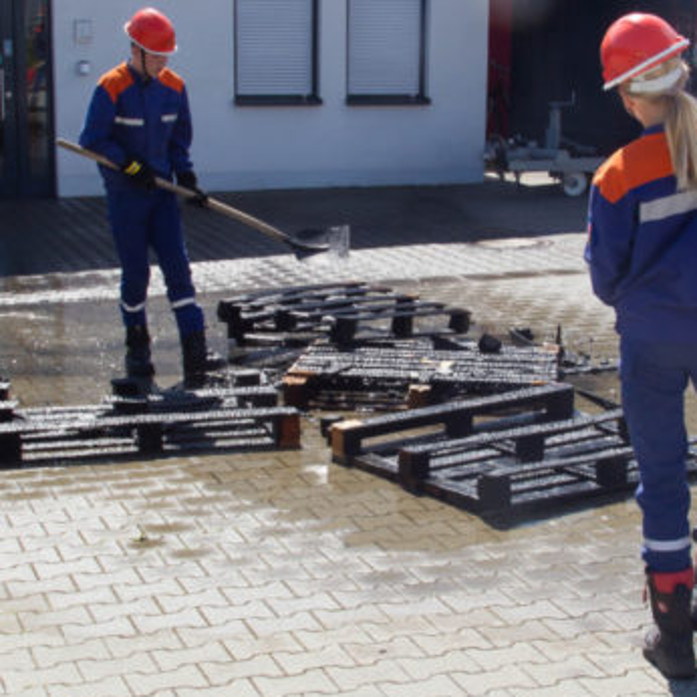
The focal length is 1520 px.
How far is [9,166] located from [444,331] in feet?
24.9

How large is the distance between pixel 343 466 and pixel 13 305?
14.9ft

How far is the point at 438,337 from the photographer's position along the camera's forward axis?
873 centimetres

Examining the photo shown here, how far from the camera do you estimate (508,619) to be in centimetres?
497

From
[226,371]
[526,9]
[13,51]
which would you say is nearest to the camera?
[226,371]

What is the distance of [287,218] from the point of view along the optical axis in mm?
14762

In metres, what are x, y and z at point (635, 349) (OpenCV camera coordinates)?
(0.85, 0.00, 4.46)

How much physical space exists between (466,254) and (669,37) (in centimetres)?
851

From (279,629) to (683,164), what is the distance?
1943mm

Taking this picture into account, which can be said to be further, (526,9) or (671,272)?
(526,9)

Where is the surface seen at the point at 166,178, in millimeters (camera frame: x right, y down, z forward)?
(-1027, -961, 8619)

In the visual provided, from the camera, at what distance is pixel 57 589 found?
5242 millimetres

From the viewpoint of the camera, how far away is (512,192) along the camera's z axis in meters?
17.1

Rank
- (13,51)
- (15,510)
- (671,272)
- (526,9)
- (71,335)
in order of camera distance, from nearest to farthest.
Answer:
(671,272) < (15,510) < (71,335) < (13,51) < (526,9)

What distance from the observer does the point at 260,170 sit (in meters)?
16.7

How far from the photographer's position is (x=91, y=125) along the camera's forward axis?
27.4 feet

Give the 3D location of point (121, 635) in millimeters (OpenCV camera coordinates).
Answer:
(-715, 907, 4832)

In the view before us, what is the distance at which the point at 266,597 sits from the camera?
514 centimetres

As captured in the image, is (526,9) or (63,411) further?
(526,9)

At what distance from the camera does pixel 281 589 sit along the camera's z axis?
5214 mm

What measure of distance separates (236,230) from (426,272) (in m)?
2.60

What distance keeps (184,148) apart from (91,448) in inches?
99.1

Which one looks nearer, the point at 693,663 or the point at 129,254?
the point at 693,663
